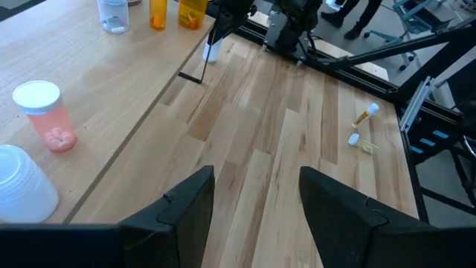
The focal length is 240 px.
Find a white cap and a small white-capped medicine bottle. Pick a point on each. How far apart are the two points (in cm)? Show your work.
White cap: at (37, 94), depth ≈ 16.5 cm
Small white-capped medicine bottle: at (116, 26), depth ≈ 31.2 cm
Gap in the image plane ≈ 11.6 cm
Depth gap = 31.2 − 16.5 = 14.7 cm
Straight-line distance = √(gap in the image plane² + depth gap²) = √(11.6² + 14.7²) = 18.7 cm
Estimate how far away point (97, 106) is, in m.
0.244
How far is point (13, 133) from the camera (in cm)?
20.5
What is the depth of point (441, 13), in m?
2.599
